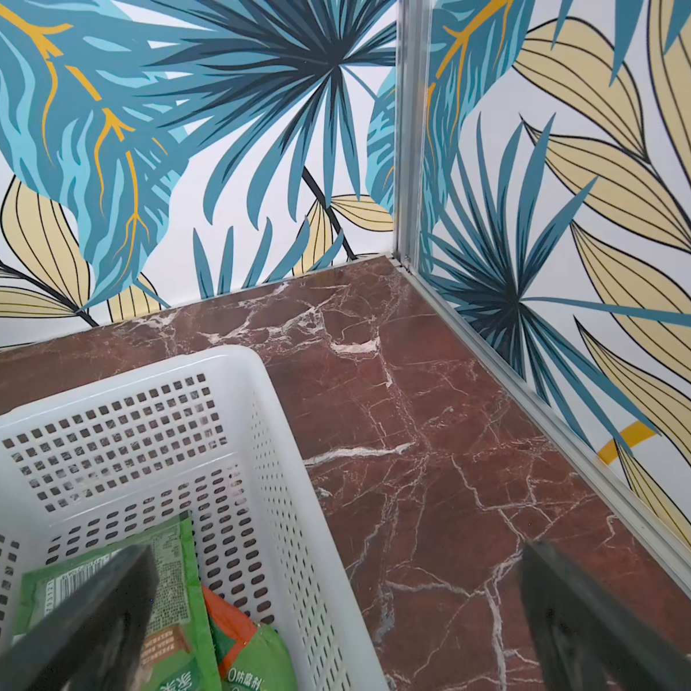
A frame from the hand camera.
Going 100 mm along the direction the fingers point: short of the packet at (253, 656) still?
No
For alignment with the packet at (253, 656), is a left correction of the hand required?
Yes
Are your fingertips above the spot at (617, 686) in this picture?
Yes
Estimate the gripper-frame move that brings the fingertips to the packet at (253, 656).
56 mm to the left / 208 mm down / 83 mm forward
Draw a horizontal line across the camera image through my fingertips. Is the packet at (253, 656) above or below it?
Below
